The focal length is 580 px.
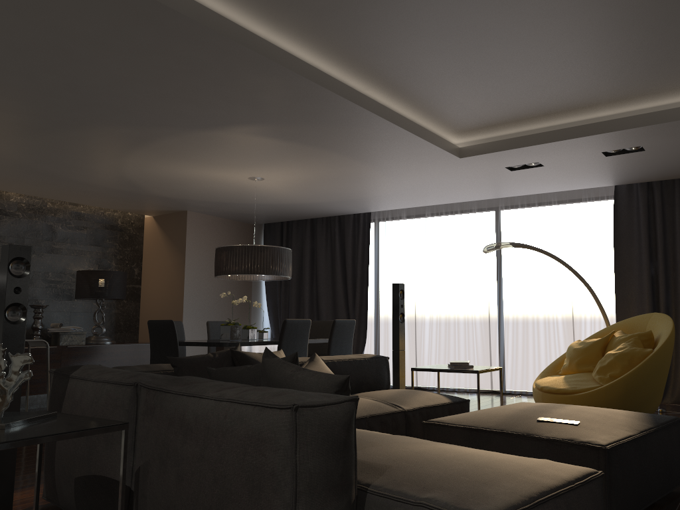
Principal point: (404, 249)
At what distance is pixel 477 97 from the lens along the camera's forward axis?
15.2 ft

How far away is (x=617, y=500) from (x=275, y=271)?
420cm

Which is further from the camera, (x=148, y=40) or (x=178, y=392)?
(x=148, y=40)

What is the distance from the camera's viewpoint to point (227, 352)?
141 inches

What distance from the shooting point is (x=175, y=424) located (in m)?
2.13

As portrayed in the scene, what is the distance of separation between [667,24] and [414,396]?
9.28ft

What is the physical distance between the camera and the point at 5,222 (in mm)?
7048

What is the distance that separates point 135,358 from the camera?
24.9ft

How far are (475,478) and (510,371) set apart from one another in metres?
5.92

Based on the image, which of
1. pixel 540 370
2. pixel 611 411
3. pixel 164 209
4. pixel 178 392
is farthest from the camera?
pixel 164 209

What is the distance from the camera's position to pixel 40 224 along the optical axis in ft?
24.2

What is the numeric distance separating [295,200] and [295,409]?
19.6 feet

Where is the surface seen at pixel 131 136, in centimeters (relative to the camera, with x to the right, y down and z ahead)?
(-230, -95, 494)

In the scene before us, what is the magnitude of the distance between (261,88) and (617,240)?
4.62m

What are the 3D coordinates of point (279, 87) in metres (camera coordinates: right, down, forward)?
(-0.84, -1.09, 3.94)

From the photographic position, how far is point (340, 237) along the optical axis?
8821 mm

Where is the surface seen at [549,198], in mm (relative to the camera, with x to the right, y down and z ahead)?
(1891, -655, 7604)

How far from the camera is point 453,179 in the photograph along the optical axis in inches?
255

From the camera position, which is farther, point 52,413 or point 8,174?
point 8,174

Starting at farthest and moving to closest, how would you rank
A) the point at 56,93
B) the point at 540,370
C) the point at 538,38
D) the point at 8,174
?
1. the point at 540,370
2. the point at 8,174
3. the point at 56,93
4. the point at 538,38

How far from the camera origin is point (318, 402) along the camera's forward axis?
179 cm

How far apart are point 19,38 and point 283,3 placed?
58.3 inches

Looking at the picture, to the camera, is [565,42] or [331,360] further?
[331,360]
